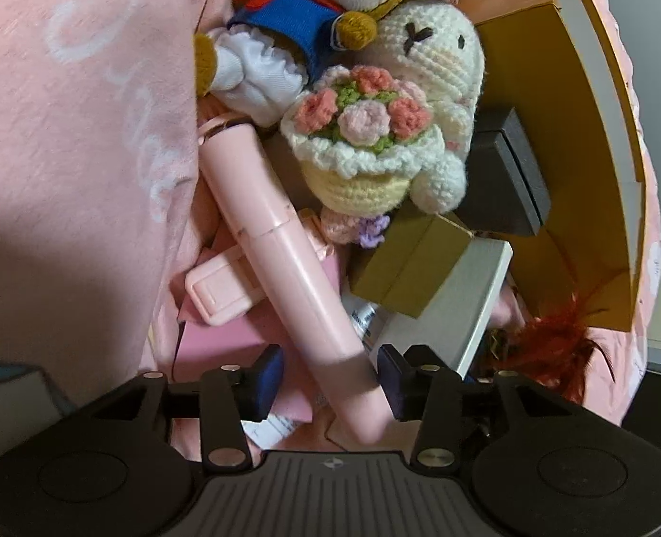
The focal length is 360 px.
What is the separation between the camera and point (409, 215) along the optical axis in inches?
5.26

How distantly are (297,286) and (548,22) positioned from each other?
0.156 metres

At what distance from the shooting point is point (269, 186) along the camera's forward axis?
0.120 meters

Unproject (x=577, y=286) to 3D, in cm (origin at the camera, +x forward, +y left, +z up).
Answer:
(24.4, -20.5, -1.5)

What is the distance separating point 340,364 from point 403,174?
0.244 feet

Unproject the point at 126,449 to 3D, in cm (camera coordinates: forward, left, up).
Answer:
(5.5, 4.0, -3.6)

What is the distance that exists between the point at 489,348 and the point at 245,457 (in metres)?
0.212

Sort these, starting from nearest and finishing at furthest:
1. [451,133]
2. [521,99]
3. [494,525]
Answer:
[494,525] → [451,133] → [521,99]

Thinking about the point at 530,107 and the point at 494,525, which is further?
the point at 530,107

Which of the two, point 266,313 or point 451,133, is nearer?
point 451,133

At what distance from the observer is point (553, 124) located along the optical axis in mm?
150

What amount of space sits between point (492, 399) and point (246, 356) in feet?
0.316

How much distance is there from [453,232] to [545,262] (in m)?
0.162

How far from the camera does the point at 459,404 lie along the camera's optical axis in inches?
3.16

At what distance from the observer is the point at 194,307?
0.130 metres

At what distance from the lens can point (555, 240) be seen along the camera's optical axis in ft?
0.737

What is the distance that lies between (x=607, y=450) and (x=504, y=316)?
0.651 feet

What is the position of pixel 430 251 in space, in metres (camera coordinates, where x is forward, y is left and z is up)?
(0.144, -0.042, 0.007)

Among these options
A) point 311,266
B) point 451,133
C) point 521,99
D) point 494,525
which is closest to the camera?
point 494,525

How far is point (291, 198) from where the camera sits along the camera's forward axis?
0.137 metres

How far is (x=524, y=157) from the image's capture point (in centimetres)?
15.2

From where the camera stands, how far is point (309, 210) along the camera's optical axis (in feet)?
0.455

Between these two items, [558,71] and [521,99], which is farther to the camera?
[521,99]
